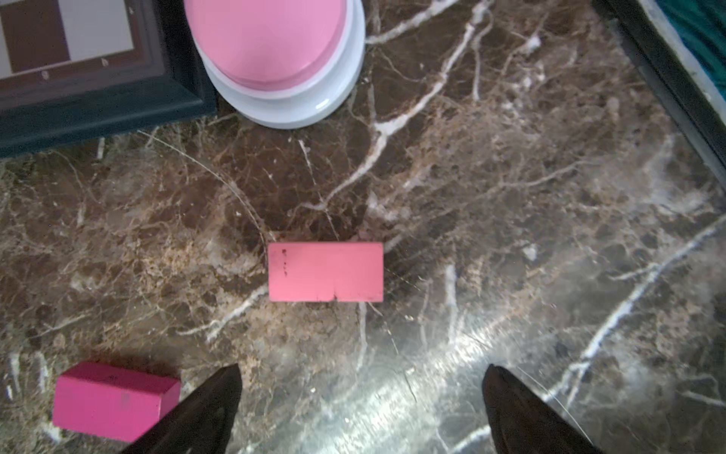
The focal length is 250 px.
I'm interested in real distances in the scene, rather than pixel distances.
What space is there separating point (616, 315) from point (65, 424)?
31.5 cm

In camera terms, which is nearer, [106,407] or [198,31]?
[198,31]

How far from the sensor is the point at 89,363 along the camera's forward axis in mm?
151

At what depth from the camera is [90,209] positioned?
0.151 meters

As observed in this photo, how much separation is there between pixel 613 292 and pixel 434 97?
0.473 ft

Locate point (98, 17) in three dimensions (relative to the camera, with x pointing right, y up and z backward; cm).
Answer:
(-11.2, 8.7, -11.0)

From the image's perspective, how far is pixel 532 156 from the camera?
14.2cm

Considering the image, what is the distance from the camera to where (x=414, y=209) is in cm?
14.5

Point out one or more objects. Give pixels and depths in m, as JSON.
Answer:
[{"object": "pink-topped round button", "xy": [274, 52], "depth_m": 0.111}, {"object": "magenta block", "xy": [114, 401], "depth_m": 0.140}, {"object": "pink block", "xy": [325, 272], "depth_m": 0.133}]

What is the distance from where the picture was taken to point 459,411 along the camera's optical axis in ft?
0.488

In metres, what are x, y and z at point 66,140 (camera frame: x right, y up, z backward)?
(-0.169, 0.050, -0.146)

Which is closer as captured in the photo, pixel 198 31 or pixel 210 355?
pixel 198 31

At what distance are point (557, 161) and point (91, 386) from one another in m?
0.283

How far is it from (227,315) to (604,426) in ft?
0.748

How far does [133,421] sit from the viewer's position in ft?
0.458

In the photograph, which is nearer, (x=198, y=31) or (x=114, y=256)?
(x=198, y=31)

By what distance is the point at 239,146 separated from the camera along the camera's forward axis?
147 mm

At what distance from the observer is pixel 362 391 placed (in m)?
0.150
